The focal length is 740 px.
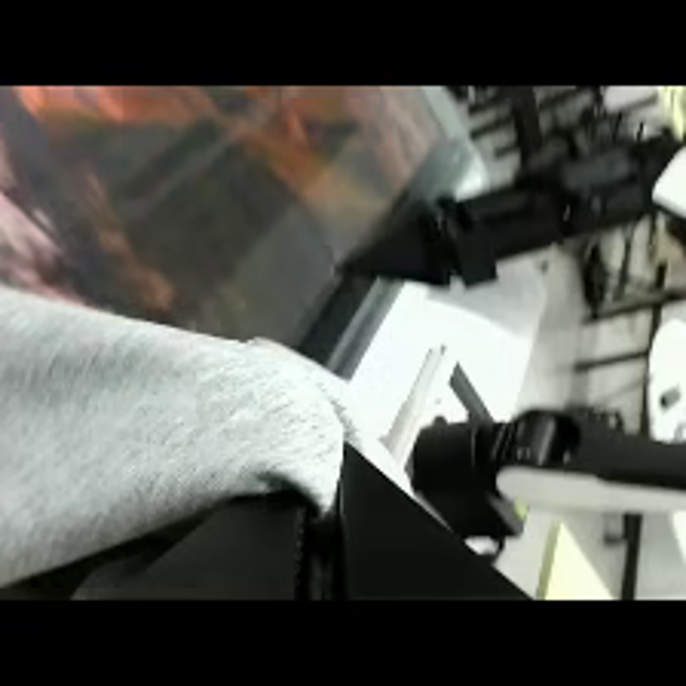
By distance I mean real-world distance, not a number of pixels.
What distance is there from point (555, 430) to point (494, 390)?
0.28m

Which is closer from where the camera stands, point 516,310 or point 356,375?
point 356,375

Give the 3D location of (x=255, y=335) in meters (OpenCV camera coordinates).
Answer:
(-0.055, -0.017, 0.637)

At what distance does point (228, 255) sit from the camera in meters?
0.63

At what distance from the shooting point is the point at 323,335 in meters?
0.71

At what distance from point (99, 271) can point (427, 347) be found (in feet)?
1.45

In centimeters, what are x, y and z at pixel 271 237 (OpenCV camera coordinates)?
(-4.5, -10.8, 67.6)

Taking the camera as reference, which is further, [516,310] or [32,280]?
[516,310]

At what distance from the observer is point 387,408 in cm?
77.4

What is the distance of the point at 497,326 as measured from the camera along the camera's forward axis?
1011 millimetres

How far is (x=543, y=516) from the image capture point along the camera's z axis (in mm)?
982

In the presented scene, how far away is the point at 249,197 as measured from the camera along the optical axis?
0.66m

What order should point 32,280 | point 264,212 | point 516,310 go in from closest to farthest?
point 32,280 → point 264,212 → point 516,310

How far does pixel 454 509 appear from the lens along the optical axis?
74.8 cm

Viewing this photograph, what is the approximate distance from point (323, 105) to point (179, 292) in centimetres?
32.0

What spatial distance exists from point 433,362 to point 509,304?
0.25 m

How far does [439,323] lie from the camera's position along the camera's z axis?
2.924 ft

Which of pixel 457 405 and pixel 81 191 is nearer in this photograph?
pixel 81 191

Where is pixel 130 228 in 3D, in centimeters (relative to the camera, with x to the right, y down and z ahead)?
(-14.2, -9.5, 55.2)

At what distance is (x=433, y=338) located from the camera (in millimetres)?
874

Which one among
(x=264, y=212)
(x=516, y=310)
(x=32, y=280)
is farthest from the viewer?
(x=516, y=310)

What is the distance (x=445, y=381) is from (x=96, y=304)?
1.488 ft

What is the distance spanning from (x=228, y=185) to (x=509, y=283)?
0.56 meters
